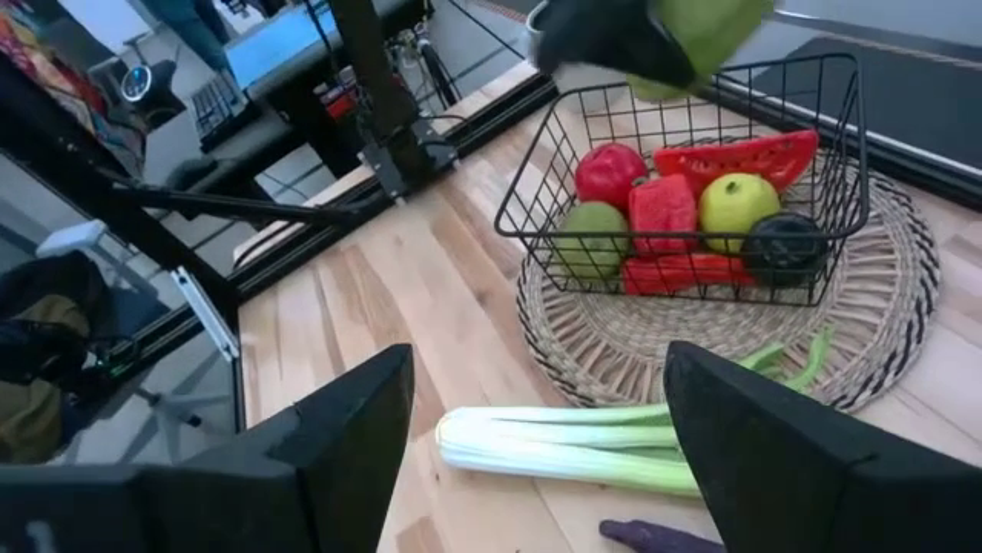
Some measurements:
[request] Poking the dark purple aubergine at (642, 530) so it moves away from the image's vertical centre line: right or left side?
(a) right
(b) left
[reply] b
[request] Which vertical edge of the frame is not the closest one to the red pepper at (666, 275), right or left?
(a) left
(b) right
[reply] a
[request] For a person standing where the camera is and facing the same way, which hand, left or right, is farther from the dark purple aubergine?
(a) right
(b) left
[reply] b
